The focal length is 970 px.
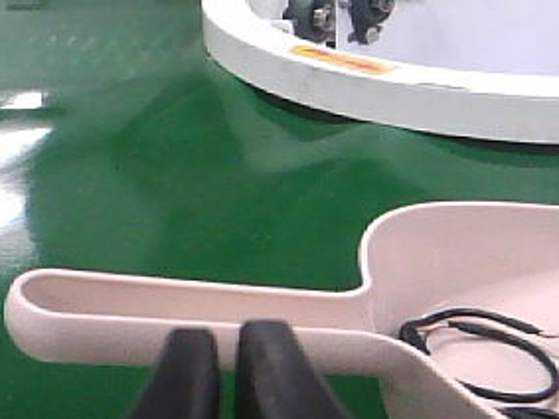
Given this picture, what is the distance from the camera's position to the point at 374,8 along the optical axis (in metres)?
1.073

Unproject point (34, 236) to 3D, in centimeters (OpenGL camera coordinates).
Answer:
(-13.3, -1.5, -52.4)

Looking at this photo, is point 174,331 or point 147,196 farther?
point 147,196

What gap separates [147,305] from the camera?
0.310 m

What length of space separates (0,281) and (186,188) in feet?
0.451

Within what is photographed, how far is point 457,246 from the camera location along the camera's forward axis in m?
0.444

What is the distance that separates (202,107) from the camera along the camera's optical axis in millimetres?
698

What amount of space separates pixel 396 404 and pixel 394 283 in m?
0.098

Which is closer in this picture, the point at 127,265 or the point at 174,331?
the point at 174,331

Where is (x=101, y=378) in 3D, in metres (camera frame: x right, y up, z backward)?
(-0.074, -0.070, -0.407)

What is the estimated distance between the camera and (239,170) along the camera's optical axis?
59.8 centimetres

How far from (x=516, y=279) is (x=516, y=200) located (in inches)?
4.15

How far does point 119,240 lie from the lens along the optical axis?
20.44 inches

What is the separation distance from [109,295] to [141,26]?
63.2 centimetres

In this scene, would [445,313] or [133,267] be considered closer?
[445,313]

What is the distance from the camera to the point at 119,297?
12.11 inches

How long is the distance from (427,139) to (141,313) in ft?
1.194

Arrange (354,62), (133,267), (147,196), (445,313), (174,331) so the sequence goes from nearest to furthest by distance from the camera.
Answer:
(174,331)
(445,313)
(133,267)
(147,196)
(354,62)

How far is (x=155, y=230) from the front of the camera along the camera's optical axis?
1.743ft

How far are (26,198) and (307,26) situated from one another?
0.483 metres

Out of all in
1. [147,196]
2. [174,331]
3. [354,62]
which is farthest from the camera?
[354,62]

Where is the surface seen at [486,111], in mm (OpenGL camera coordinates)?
(128, 61, -614)

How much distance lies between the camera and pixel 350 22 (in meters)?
1.079
